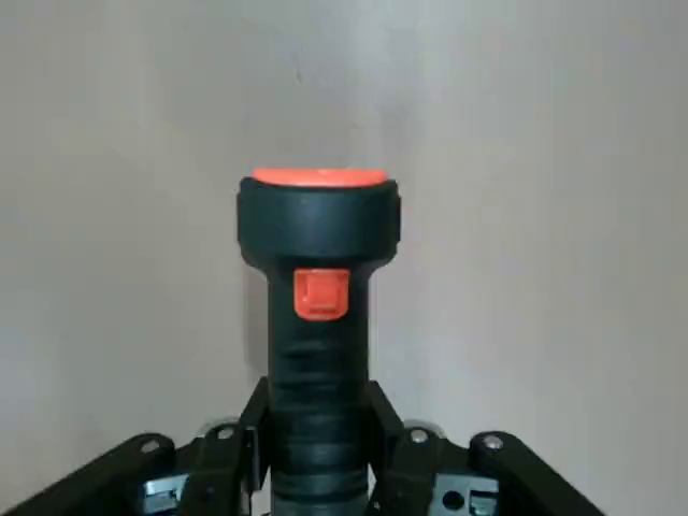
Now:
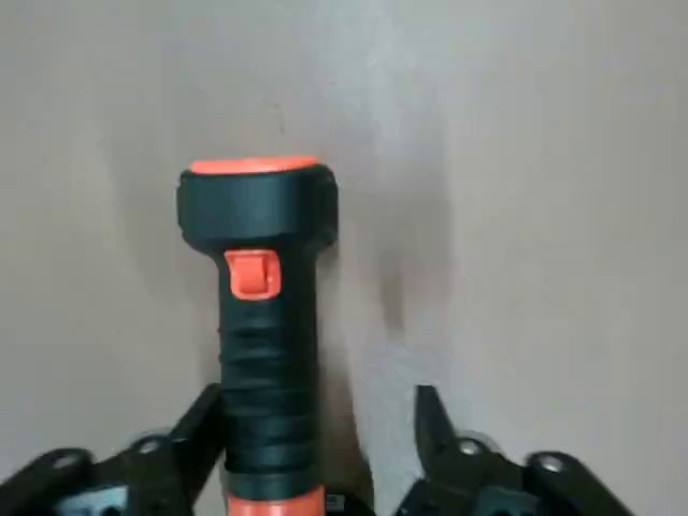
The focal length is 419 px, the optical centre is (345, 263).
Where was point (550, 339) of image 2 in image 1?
[508, 258]
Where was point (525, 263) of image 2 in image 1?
[492, 197]
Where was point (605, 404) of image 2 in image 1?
[547, 312]
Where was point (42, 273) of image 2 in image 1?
[104, 189]
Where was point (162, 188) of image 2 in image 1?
[202, 123]
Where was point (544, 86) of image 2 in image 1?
[519, 49]
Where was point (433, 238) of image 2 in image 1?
[420, 173]
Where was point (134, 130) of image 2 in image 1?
[180, 72]
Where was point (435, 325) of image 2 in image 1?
[418, 243]
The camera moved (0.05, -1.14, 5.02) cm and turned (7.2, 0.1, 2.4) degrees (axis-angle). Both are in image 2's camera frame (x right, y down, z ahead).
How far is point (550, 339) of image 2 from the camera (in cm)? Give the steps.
Match in image 1: (508, 258)
Lens distortion: small
Without the rotation = (508, 258) rotated by (-7.2, -0.1, -2.4) degrees = (509, 304)
Shift in x = 509 - 550 = -41 px
Pixels from centre = 509 - 345 = 164 px
Depth = (focal length * move right - pixels from centre * move ahead) / shift = (419 * 0.05 - 164 * 5.02) / (-41) = (20.95 - 823.28) / (-41) = -802.33 / (-41) = 19.6 cm
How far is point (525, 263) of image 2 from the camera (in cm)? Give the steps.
Match in image 1: (492, 197)
Lens distortion: small
Without the rotation = (492, 197) rotated by (-7.2, -0.1, -2.4) degrees = (488, 244)
Shift in x = 488 - 525 = -37 px
Pixels from centre = 488 - 345 = 143 px
Depth = (focal length * move right - pixels from centre * move ahead) / shift = (419 * 0.05 - 143 * 5.02) / (-37) = (20.95 - 717.86) / (-37) = -696.91 / (-37) = 18.8 cm
